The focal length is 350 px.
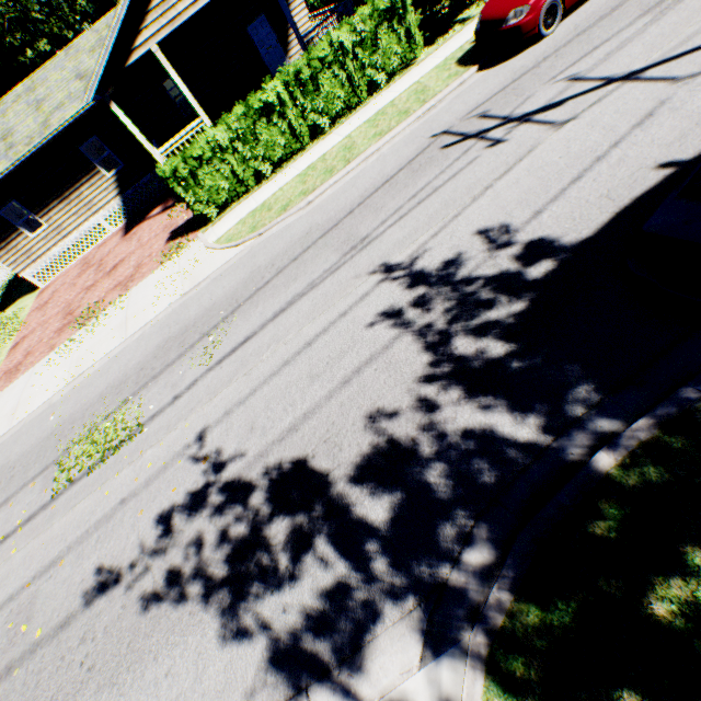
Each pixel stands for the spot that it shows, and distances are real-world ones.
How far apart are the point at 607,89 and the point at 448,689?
30.3 ft

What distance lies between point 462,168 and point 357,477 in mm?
6371

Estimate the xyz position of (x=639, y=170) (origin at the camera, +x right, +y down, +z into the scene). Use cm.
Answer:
(413, -258, 502)

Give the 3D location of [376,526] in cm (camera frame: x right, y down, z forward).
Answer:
(28, 192, 382)

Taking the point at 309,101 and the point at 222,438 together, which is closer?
the point at 222,438

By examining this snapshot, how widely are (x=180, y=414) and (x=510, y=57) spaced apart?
11781mm

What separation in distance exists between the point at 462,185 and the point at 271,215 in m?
5.60

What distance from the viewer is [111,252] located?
16.9 metres

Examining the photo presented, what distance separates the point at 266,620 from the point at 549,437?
3570 millimetres

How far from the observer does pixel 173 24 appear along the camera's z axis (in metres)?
12.5

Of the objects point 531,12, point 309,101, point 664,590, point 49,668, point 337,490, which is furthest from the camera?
point 309,101

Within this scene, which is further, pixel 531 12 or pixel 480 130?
pixel 531 12

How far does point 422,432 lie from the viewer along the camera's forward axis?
13.9 ft

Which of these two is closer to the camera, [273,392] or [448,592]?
[448,592]

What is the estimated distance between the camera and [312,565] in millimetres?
3893

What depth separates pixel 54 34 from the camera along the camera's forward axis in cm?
3919

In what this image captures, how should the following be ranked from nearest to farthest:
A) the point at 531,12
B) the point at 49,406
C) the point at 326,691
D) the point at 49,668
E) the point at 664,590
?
the point at 664,590
the point at 326,691
the point at 49,668
the point at 531,12
the point at 49,406

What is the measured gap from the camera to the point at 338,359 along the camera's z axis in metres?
5.57

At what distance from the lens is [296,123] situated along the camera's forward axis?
11.7 meters

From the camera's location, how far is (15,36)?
129 ft

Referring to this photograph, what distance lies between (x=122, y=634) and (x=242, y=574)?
1.91m

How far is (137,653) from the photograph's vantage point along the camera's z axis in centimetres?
425

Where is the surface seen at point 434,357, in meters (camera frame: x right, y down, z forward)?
(1.14, 0.10, 4.78)
